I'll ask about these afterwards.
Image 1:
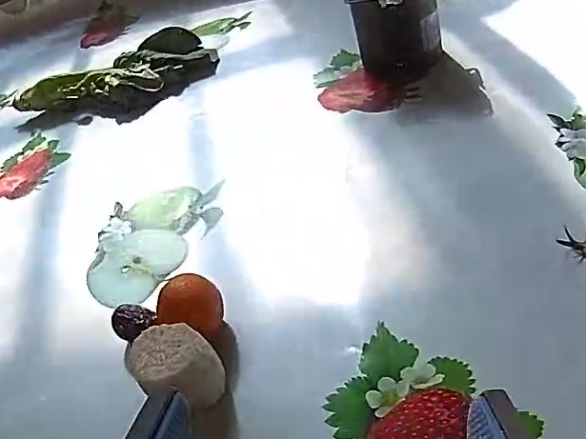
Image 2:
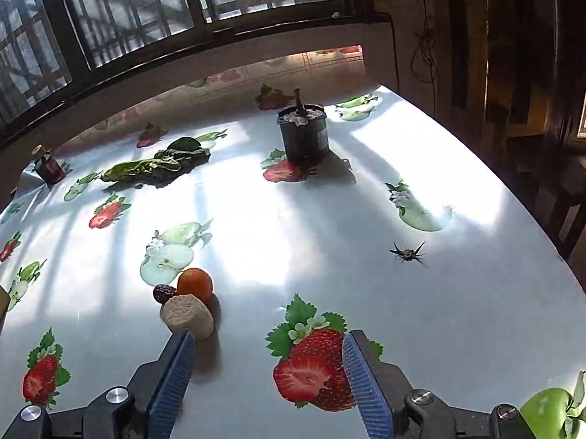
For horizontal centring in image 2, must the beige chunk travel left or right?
right
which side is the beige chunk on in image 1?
left
